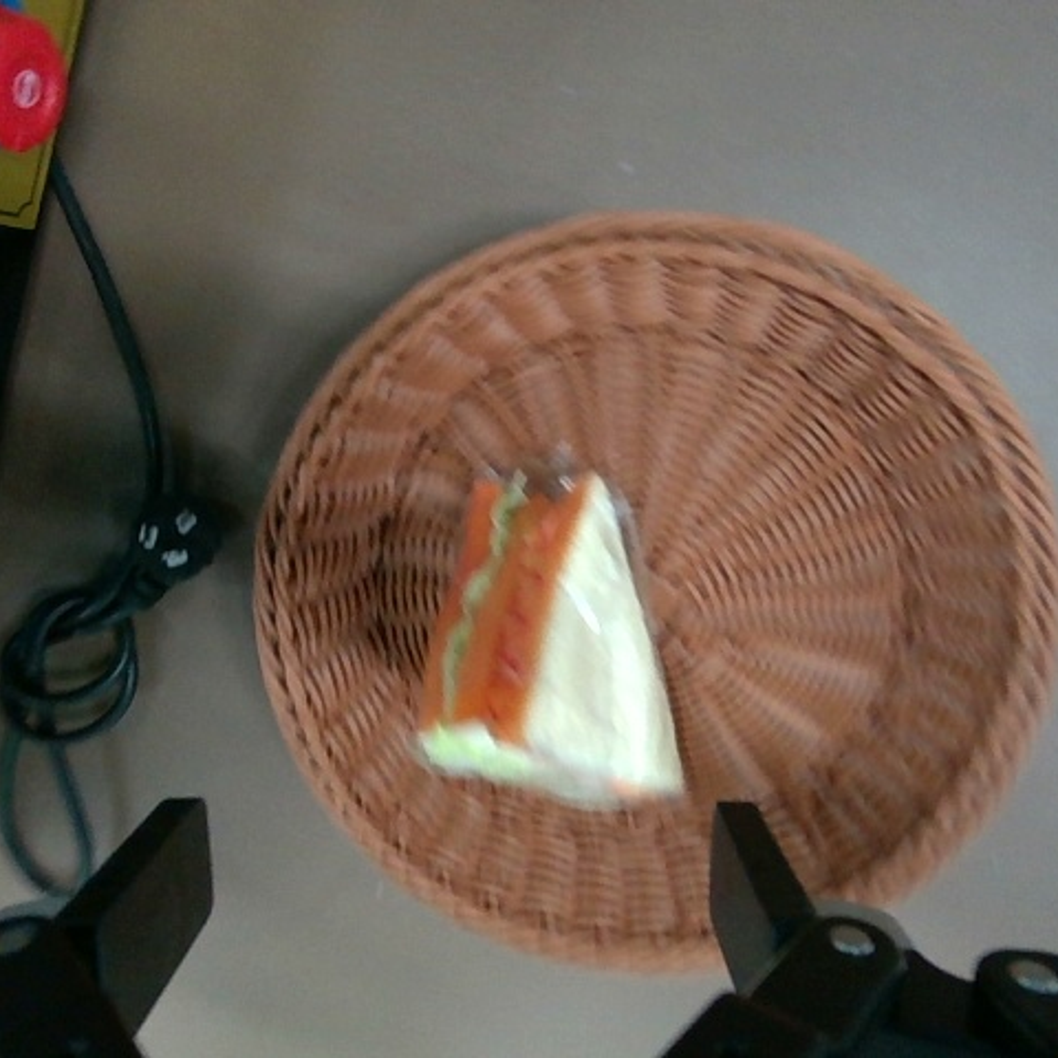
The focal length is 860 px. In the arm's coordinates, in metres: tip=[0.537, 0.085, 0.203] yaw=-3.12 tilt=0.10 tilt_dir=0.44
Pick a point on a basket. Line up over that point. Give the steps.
Basket: at (856, 441)
Where the gripper would land: (518, 647)
Gap right in the image ≈ 0.122 m
Gap up in the image ≈ 0.053 m
Image right, in the arm's axes = (cos(yaw), sin(yaw)) = (cos(-3.12), sin(-3.12)) = (-1.000, -0.022)
Image up, in the arm's axes = (-sin(yaw), cos(yaw)) = (0.022, -1.000)
Move = gap right × image right + gap up × image up = 0.122 × (-1.000, -0.022) + 0.053 × (0.022, -1.000) = (-0.121, -0.056) m
New position = tip + move = (0.537, 0.085) + (-0.121, -0.056) = (0.416, 0.029) m
Length of the move = √((-0.121)² + (-0.056)²) = 0.133 m
Already lined up (within 0.02 m)? 0.133 ≥ 0.02, so no
